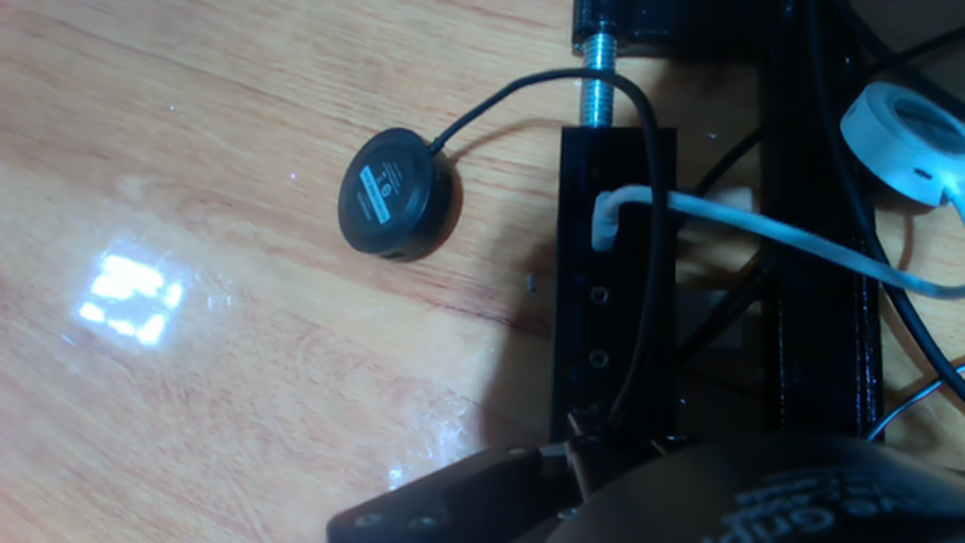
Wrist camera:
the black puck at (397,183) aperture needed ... 54 millimetres.
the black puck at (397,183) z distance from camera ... 307 millimetres.
